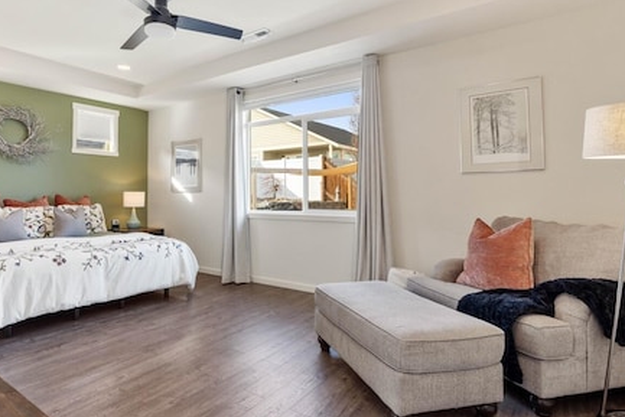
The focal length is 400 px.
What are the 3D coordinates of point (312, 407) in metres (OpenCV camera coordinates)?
(-0.01, 1.06, 2.13)

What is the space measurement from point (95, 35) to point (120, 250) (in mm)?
2093

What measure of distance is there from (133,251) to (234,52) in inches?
93.5

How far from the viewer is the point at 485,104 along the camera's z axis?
3542 mm

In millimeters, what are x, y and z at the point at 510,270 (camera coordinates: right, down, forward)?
(1234, 395, 2685)

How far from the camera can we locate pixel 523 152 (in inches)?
134

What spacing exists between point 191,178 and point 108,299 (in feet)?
8.46

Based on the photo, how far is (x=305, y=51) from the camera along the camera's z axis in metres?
3.82

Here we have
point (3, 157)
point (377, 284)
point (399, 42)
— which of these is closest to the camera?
point (377, 284)

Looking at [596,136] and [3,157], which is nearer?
[596,136]

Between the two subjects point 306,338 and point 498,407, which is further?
point 306,338

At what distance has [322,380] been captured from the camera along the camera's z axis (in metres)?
2.44

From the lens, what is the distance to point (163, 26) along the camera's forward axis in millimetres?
2882

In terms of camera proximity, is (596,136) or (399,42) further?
(399,42)

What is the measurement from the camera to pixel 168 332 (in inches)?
123

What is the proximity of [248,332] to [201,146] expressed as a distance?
3136 mm

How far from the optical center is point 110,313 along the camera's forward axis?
3.53 meters

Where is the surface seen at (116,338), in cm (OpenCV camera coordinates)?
(-154, 101, 294)

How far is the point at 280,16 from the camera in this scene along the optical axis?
3484 mm

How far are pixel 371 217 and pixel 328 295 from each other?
4.64 feet

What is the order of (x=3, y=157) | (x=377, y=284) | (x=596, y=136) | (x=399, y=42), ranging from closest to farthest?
(x=596, y=136) < (x=377, y=284) < (x=399, y=42) < (x=3, y=157)

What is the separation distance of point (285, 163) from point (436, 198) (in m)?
1.92

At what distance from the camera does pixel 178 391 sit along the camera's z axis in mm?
2212
